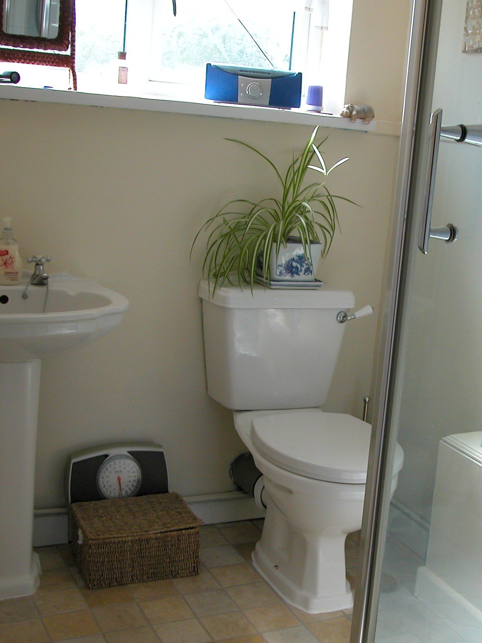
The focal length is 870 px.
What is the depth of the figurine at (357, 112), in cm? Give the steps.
Opposite edges: (341, 111), (374, 115)
Physical span: about 10.4 cm
Span in the image = sqrt((374 - 341)^2 + (115 - 111)^2) = 33 px
Depth = focal length * physical span / span in the image = 870 * 10.4 / 33 = 274.2 cm
